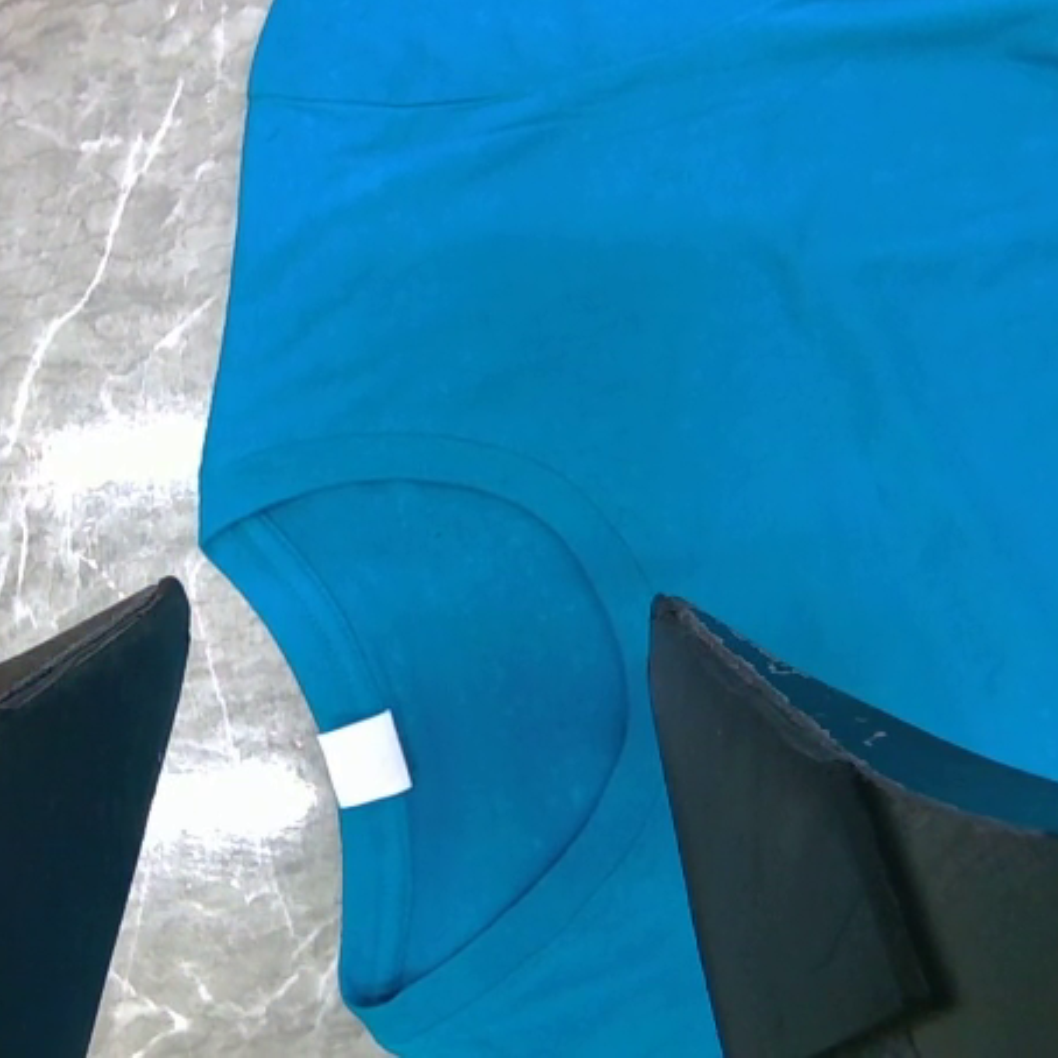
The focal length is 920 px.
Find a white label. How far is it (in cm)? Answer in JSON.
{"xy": [364, 753], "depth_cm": 28.3}
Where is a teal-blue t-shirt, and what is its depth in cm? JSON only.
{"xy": [746, 278], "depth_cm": 30.1}
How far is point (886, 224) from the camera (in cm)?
30.4
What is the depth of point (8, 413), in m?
0.288
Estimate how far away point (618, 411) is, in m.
0.298
